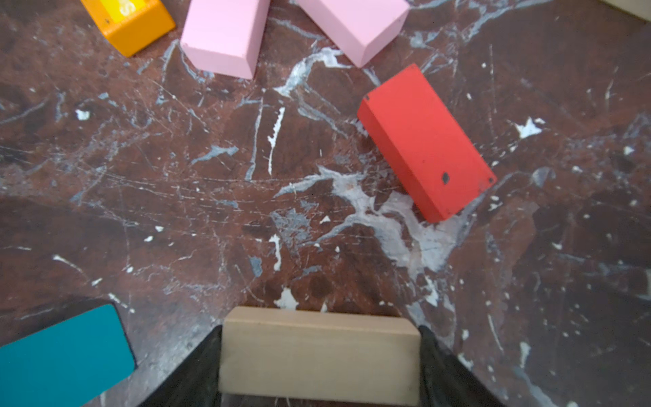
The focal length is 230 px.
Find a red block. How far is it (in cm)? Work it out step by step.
Location: (435, 160)
Edges: (381, 85), (465, 205)
Apparent size = √((465 - 381)² + (205 - 85)²) = 146 px
Real size ≈ 6.0 cm
Depth = focal length × real size / apparent size = 230 × 6.0 / 146 = 9.5 cm
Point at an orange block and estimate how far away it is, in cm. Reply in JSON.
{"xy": [132, 23], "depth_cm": 10.3}
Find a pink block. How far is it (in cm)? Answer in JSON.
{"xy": [224, 24], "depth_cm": 10.1}
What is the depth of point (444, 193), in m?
0.096
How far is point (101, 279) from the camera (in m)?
0.102
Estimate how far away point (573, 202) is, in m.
0.112
